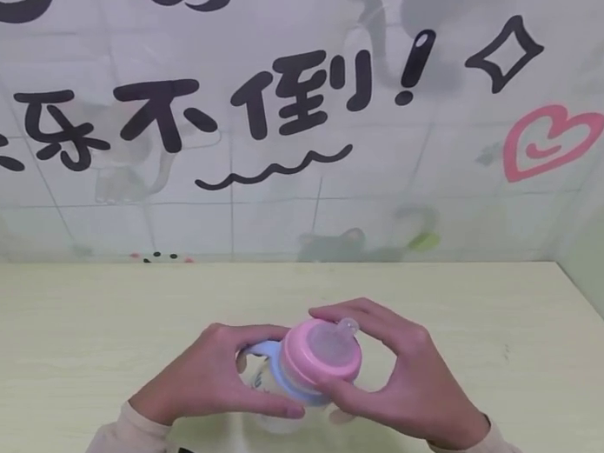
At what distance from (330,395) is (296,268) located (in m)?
0.379

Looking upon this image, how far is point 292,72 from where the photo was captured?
0.443 metres

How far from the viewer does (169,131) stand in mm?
470

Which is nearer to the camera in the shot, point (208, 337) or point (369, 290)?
point (208, 337)

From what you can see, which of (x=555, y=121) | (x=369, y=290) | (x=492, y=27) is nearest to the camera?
(x=492, y=27)

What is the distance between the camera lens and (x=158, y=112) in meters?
0.450

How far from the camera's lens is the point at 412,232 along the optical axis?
2.163ft

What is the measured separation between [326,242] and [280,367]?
33.2 cm

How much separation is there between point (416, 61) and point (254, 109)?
0.178 meters

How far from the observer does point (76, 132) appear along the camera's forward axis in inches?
17.65

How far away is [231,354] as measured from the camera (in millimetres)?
350

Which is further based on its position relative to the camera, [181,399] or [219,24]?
[219,24]

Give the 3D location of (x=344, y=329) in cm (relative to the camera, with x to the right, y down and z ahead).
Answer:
(3.1, 8.6, 32.1)

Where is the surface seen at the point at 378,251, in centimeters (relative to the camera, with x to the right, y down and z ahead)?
(11.7, 4.4, 68.1)

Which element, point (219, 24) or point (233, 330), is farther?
point (219, 24)

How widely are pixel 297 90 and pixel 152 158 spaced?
193mm

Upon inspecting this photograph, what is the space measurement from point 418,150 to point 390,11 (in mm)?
186

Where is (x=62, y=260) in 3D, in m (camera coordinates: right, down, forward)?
(-0.379, 0.059, 0.606)

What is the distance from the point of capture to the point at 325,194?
590mm

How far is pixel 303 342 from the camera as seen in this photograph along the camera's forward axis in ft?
1.080

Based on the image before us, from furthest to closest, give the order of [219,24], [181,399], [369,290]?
1. [369,290]
2. [219,24]
3. [181,399]

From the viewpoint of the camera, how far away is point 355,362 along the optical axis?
1.091 ft

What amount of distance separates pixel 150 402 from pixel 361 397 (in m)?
0.174
